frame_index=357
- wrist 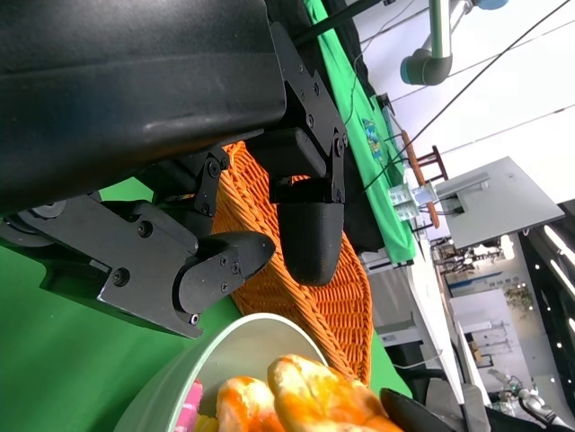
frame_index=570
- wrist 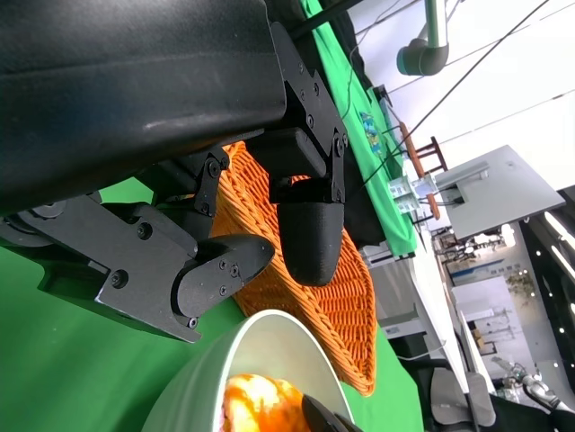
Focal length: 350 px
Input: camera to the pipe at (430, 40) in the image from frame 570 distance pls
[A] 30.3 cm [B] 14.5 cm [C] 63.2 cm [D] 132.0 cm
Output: D
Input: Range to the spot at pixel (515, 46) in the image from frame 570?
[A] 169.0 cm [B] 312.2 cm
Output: A
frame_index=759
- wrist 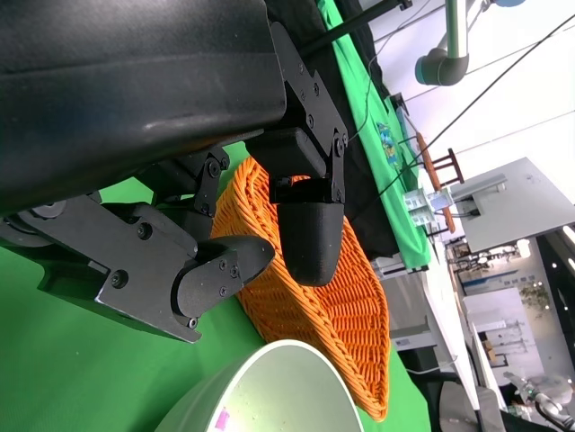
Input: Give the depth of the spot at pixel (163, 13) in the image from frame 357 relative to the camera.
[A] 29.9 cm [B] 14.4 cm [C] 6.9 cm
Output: C
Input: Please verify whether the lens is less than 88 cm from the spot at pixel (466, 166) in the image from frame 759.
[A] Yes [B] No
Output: B
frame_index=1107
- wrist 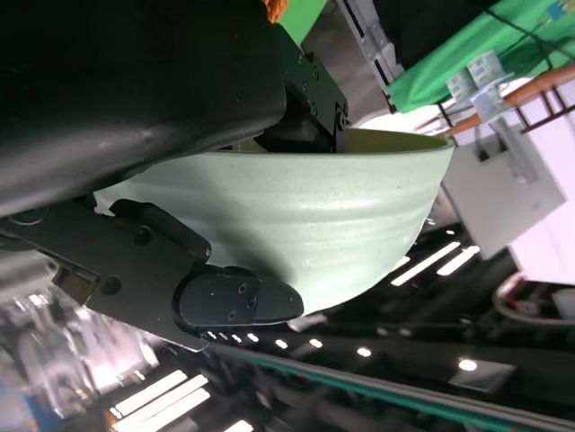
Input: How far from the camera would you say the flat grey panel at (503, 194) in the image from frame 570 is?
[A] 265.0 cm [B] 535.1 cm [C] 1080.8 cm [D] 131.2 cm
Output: D
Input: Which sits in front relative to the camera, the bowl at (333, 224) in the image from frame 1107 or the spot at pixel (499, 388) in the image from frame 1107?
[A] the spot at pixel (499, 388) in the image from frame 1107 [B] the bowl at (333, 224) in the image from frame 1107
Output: B
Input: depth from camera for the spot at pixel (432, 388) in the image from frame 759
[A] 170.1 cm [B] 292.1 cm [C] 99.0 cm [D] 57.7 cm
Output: A
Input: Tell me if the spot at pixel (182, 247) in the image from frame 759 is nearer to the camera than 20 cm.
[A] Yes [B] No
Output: A
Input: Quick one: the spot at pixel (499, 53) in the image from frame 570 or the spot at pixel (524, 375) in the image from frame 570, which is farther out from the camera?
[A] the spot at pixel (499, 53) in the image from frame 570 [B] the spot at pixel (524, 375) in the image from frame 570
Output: B
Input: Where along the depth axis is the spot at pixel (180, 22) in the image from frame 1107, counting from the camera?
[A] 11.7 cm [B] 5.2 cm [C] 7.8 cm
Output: C
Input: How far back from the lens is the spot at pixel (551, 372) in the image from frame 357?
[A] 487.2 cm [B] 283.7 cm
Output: A
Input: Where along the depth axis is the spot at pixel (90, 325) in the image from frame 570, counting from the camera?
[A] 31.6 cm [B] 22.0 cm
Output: B
